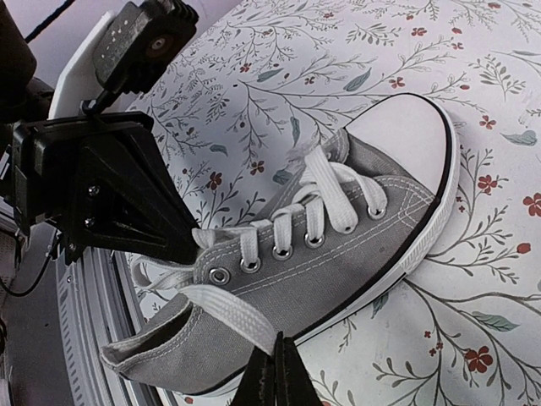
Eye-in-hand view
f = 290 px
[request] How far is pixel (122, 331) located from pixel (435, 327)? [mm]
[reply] I get 275 millimeters.
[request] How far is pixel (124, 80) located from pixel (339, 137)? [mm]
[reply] I get 118 millimeters.
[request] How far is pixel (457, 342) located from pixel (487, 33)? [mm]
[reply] I get 261 millimeters.
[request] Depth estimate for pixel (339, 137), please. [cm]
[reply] It's roughly 15.7 centimeters from the lens.
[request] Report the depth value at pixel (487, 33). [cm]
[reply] 18.4 centimeters or so.
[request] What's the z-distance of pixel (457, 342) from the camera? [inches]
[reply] About 4.7 inches.
